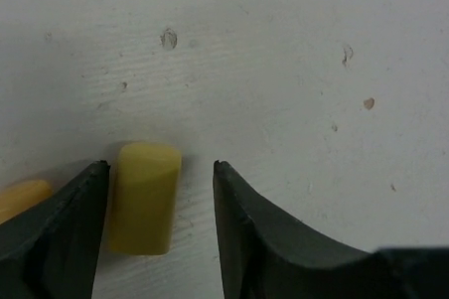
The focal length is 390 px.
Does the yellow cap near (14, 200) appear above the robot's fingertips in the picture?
No.
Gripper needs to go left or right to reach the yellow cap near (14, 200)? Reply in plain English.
To bring the tool in line with the yellow cap near (14, 200), nudge it left.
